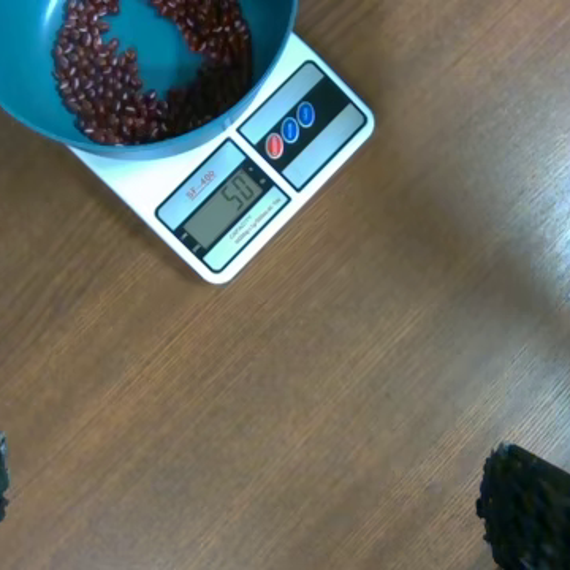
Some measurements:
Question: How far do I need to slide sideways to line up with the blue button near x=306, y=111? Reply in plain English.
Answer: Maybe 3.4cm to the right.

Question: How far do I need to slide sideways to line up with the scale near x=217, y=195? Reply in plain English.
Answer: Maybe 2.2cm to the left.

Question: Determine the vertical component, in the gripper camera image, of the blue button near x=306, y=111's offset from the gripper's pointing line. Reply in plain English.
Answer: 2.8cm up in the tool frame.

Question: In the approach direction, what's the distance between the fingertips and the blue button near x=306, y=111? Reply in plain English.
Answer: Approx. 27.2cm.

